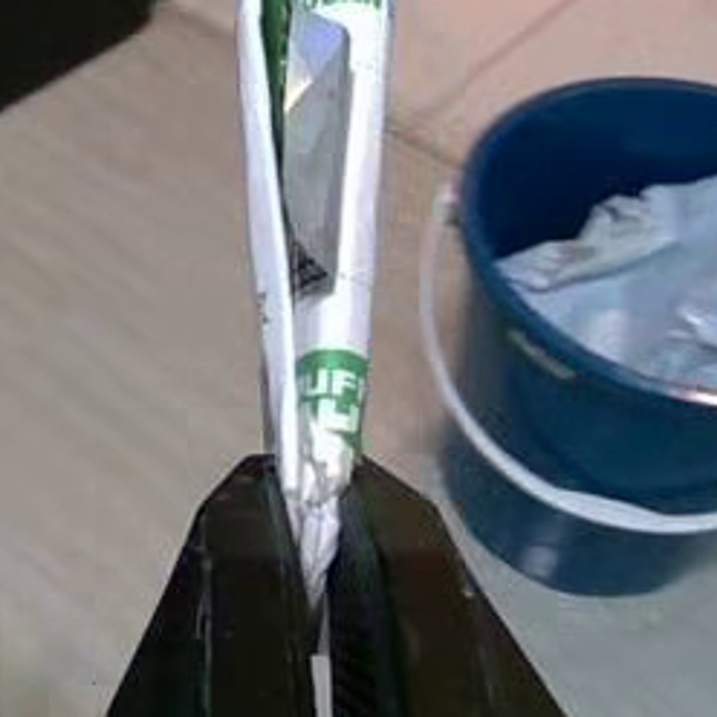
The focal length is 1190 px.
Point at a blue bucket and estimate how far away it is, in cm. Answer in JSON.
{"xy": [602, 475], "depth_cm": 75.2}
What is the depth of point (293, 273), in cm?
9.9
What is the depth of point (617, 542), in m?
0.83
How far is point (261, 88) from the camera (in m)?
0.11
